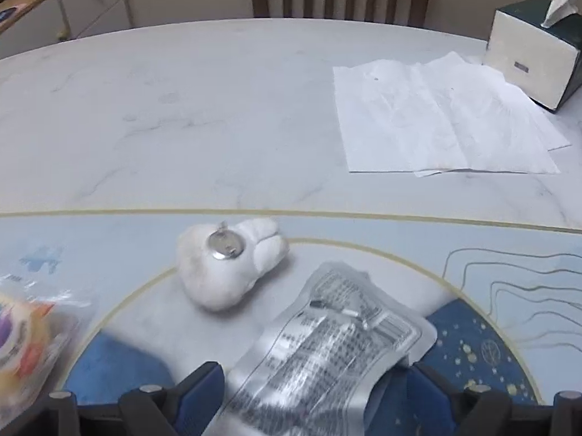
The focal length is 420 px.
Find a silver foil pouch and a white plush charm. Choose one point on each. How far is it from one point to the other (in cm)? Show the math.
Silver foil pouch: pixel (320, 371), depth ≈ 17.4 cm
White plush charm: pixel (226, 266), depth ≈ 19.4 cm
Offset across the image ≈ 6.3 cm
Depth offset = 19.4 - 17.4 = 2.0 cm
Straight-line distance = √(offset across the image² + depth offset²) = √(6.3² + 2.0²) = 6.6 cm
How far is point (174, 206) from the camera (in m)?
0.247
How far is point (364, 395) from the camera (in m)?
0.161
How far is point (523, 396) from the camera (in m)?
0.182
